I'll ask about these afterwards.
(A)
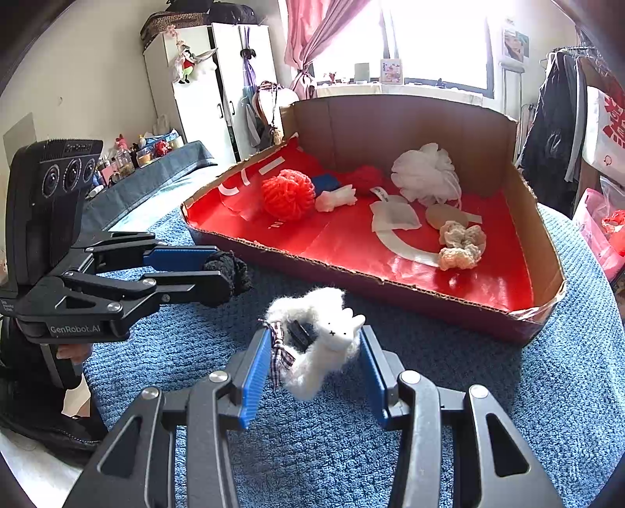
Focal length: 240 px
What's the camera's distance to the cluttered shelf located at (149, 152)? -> About 1.097 m from the camera.
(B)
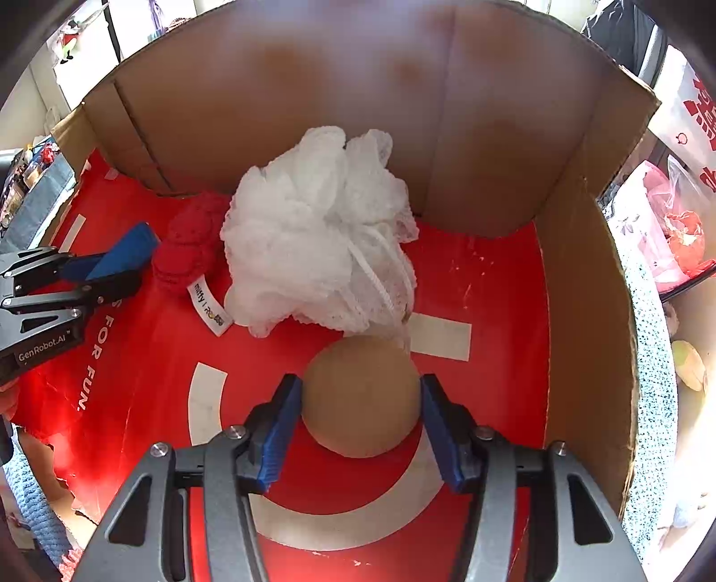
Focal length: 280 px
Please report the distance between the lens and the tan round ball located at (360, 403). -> Its depth is about 0.112 m.
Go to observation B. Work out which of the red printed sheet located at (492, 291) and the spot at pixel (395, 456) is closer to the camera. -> The spot at pixel (395, 456) is nearer.
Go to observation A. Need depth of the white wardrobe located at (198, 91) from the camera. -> Estimated at 1.175 m.
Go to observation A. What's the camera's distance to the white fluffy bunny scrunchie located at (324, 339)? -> That's 0.107 m.
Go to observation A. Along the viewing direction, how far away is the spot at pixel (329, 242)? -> I'd say 0.244 m.
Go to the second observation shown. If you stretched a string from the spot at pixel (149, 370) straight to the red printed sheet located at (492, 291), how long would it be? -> Estimated: 0.205 m.
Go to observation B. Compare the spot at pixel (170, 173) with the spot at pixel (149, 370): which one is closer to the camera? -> The spot at pixel (149, 370) is closer.
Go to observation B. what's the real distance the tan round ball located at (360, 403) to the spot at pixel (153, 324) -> About 0.137 m apart.
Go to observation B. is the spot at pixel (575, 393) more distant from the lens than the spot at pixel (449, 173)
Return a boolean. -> false
